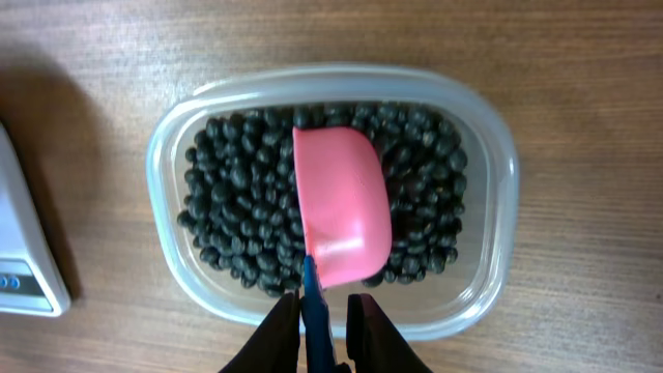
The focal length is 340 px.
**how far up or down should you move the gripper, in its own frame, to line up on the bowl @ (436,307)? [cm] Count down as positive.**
4.3

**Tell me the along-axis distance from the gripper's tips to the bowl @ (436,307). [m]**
0.045

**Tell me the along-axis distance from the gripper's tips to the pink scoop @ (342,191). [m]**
0.051

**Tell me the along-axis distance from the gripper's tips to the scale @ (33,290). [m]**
0.145

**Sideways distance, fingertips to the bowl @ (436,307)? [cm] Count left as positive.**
-5.0

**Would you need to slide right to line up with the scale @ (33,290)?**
no

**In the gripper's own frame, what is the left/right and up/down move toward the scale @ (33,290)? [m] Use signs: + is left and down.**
(0.250, 0.126)

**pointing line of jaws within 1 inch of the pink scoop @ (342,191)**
yes

